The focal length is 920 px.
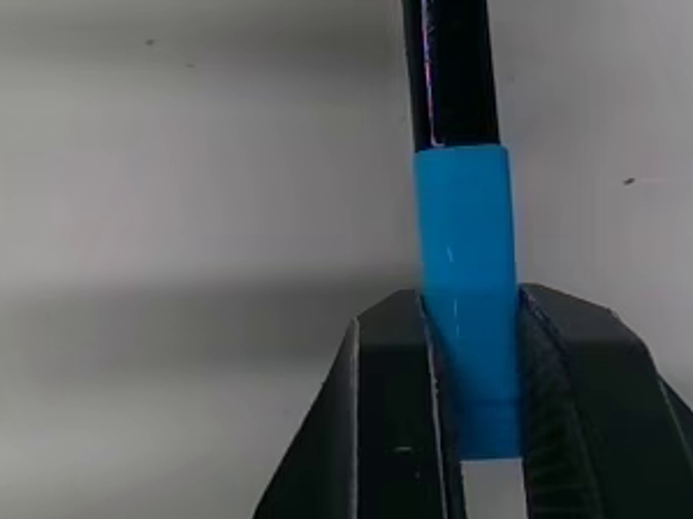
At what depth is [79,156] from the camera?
0.144 metres

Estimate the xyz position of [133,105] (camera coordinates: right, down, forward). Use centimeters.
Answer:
(-3.4, -2.5, 14.7)

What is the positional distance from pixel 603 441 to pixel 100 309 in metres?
0.091

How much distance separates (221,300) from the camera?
145 millimetres

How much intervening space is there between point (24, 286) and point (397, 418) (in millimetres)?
84

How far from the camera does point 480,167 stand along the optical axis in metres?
0.095

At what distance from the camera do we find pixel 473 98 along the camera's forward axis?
0.097 m

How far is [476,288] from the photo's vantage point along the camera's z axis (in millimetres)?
93

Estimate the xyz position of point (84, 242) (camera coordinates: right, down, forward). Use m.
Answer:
(-0.041, -0.003, 0.141)

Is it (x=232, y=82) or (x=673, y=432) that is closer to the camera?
(x=673, y=432)

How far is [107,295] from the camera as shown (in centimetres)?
14.0

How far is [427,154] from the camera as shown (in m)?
0.096

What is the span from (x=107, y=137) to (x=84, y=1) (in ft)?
0.076

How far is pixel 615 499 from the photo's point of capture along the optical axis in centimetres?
6.5

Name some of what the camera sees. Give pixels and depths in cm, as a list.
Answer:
- cap [462, 251]: 9.4 cm

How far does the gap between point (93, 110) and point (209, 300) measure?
3.6 cm

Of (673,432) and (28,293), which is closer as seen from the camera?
(673,432)
